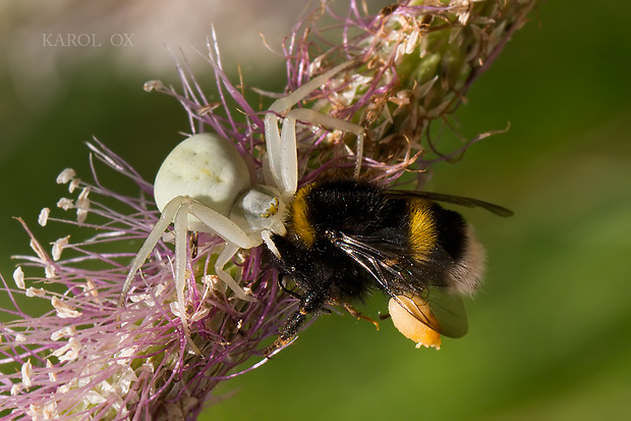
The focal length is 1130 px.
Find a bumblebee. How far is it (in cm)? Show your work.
Pixel: (379, 253)
Edges: (275, 245), (482, 259)
Apparent size = √((482 − 275)² + (259 − 245)²) = 207 px
Actual size ≈ 1.4 cm
Distance = focal length × actual size ÷ apparent size = 1130 × 1.4 ÷ 207 = 7.6 cm
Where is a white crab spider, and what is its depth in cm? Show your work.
Pixel: (229, 191)
Edges: (119, 301), (351, 62)
Apparent size = √((351 − 119)² + (301 − 62)²) = 333 px
Actual size ≈ 2.2 cm
Distance = focal length × actual size ÷ apparent size = 1130 × 2.2 ÷ 333 = 7.5 cm
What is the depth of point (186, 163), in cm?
7.6
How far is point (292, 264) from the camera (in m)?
0.076
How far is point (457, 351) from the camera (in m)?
0.097
